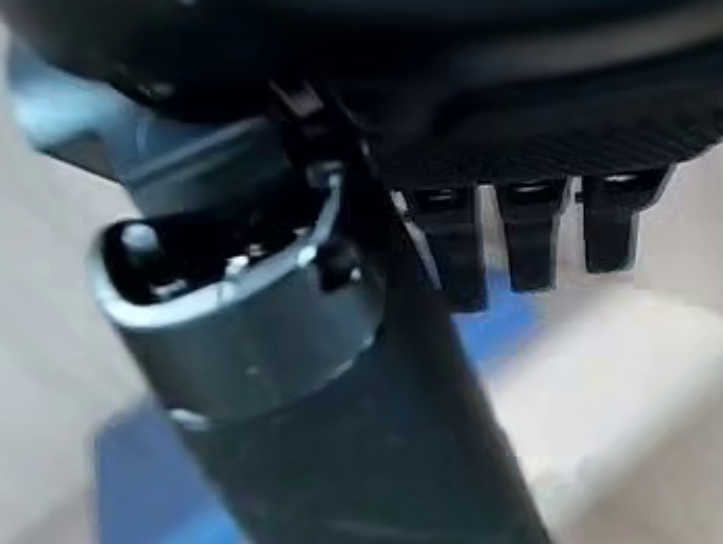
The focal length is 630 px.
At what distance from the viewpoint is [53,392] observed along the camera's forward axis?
0.468 metres

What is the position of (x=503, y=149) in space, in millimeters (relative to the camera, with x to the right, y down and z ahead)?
(16, -14, 72)

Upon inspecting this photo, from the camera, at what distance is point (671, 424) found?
0.819 feet

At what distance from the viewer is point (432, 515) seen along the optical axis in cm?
6.7

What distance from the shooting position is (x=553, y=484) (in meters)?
0.243

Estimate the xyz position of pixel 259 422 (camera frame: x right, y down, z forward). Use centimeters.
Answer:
(-1.0, 1.5, 6.3)

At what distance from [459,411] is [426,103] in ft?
0.106

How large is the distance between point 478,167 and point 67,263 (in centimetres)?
43.3

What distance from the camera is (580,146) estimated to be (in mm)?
72

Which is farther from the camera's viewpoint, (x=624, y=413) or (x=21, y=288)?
(x=21, y=288)

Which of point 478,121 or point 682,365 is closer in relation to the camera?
point 478,121

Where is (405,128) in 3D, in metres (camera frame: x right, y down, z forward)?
(0.005, -0.015, 0.068)

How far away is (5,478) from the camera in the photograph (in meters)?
0.465

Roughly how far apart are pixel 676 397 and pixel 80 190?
38.7cm

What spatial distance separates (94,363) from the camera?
473mm

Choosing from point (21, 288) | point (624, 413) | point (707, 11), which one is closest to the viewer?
point (707, 11)

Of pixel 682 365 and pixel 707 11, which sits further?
pixel 682 365

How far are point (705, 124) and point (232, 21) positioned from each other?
0.163 ft

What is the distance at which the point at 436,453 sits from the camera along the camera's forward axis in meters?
0.066

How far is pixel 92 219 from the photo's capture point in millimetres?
455

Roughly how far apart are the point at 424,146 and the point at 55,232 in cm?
43.0

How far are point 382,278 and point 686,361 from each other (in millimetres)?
247

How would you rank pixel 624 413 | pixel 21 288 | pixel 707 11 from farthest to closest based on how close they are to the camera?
pixel 21 288 → pixel 624 413 → pixel 707 11
